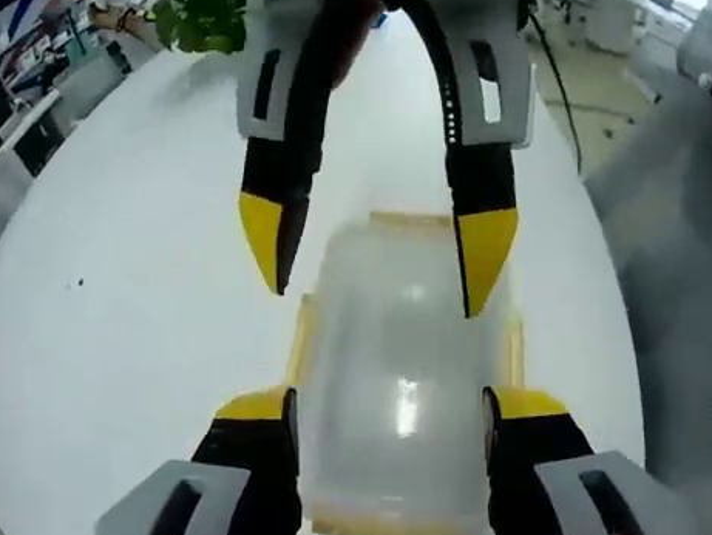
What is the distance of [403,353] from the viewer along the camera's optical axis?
0.226 m

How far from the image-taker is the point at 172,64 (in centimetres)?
73.5

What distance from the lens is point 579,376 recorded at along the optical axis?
0.628 feet

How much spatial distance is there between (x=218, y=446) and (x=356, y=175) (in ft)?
0.969

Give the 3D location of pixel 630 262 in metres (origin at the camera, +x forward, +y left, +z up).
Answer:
(0.247, -0.278, -0.002)

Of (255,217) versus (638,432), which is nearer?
(255,217)

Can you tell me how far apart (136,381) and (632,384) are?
416 millimetres

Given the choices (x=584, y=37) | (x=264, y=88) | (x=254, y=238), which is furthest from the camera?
(x=584, y=37)

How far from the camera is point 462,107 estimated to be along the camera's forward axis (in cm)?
9.0

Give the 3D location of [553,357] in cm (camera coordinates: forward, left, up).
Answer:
(20.4, -14.3, -7.1)

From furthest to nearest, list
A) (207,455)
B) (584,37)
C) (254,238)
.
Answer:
(584,37), (254,238), (207,455)

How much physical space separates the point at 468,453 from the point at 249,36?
9.98 inches

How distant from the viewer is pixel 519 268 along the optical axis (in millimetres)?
247

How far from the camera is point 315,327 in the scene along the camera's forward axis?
0.247 m

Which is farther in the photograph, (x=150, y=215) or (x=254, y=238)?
(x=150, y=215)

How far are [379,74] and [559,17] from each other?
3.714m

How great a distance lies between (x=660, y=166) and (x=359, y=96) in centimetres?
39.2

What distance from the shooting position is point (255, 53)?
3.94 inches

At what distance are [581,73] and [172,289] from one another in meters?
3.011

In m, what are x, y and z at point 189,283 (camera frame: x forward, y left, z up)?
(0.285, 0.160, -0.018)

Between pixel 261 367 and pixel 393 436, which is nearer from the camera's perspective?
pixel 393 436

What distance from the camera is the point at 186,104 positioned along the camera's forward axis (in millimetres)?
514

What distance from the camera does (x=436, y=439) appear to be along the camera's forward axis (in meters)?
0.191
